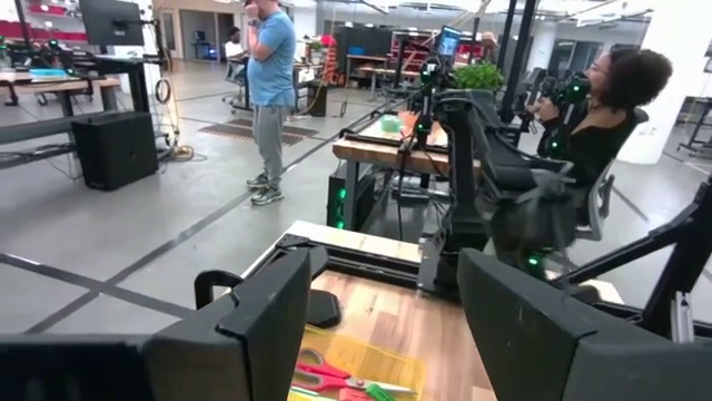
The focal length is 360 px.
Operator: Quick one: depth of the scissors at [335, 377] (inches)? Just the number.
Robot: 20.4
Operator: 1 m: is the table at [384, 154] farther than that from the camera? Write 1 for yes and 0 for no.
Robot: 1
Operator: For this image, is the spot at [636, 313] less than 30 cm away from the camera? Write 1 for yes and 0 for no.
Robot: 0
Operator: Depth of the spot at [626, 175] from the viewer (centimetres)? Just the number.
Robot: 450.3
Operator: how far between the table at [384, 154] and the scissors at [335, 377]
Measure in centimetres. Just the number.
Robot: 133.1
